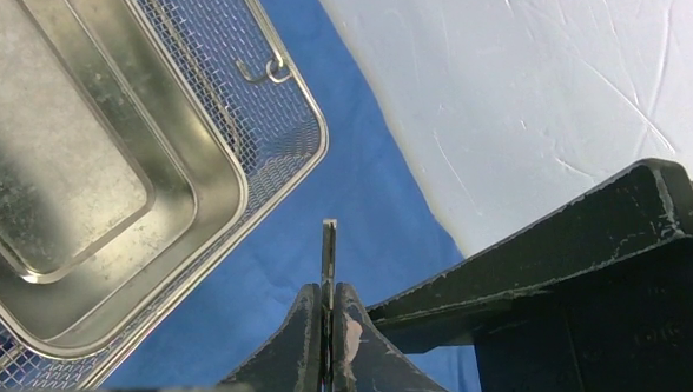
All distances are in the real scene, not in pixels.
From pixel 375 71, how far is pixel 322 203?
0.192 m

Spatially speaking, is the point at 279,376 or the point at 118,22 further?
the point at 118,22

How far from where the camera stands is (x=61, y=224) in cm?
27.0

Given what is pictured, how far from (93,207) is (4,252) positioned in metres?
0.053

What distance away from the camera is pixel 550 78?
1.637 ft

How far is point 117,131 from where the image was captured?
0.310 meters

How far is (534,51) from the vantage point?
492 mm

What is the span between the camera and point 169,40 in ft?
1.182

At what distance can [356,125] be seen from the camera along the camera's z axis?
0.522m

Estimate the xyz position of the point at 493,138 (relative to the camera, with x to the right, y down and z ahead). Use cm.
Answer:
(15.8, -6.1, 56.0)

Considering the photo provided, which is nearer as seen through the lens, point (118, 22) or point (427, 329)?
point (427, 329)

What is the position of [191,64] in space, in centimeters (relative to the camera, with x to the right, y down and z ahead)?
(-11.1, -9.4, 36.9)

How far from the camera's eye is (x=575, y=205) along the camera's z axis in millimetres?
130

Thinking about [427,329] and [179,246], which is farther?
[179,246]

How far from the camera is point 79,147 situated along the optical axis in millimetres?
288

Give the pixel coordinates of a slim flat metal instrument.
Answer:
[329, 247]

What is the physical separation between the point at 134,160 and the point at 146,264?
6.6 centimetres

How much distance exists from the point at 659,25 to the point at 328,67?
0.290 meters
